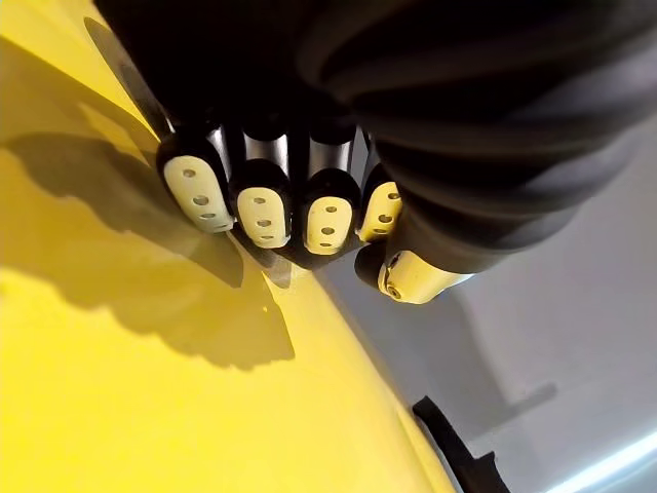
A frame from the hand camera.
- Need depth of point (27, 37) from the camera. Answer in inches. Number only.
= 2.8
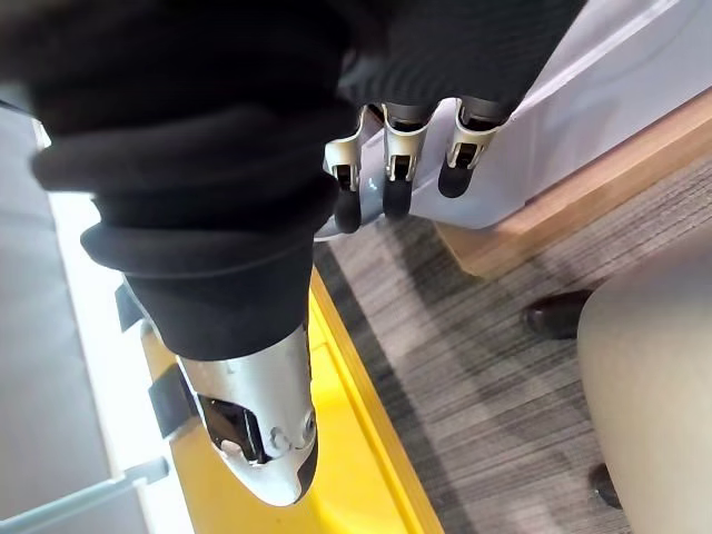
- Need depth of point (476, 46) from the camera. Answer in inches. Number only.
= 2.6
